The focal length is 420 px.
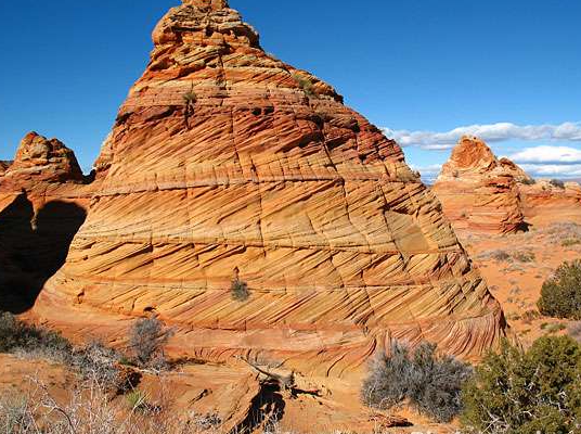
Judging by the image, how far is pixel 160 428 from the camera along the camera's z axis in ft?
16.1

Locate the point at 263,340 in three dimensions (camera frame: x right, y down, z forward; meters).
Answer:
(-0.83, 3.87, 13.27)

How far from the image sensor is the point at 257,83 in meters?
16.7

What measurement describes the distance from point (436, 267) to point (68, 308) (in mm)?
13474

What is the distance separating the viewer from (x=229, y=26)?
57.6 feet

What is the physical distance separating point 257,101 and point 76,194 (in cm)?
2124

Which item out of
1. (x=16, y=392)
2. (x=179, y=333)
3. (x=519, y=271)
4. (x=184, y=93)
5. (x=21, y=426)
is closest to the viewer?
(x=21, y=426)

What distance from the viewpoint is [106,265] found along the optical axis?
14.9 m

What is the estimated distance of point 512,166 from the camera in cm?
5489

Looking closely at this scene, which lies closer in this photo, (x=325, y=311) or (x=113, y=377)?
(x=113, y=377)

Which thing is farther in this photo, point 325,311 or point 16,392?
point 325,311

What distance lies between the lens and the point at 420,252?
52.0 ft

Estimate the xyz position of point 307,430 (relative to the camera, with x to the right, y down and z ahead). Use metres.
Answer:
(0.37, 4.73, 9.35)

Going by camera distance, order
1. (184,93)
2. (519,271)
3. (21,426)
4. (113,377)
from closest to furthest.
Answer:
(21,426), (113,377), (184,93), (519,271)

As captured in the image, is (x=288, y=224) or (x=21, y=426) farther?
(x=288, y=224)

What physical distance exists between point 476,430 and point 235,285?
823 cm

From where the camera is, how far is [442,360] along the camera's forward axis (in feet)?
40.2

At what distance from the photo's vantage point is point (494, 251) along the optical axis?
34.5 metres

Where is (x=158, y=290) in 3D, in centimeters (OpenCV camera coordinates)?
(-439, 244, 1413)

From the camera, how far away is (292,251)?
14.3 m

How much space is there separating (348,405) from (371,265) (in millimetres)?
4895

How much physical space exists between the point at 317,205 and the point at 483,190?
33269 mm

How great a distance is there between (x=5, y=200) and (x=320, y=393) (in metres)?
28.3
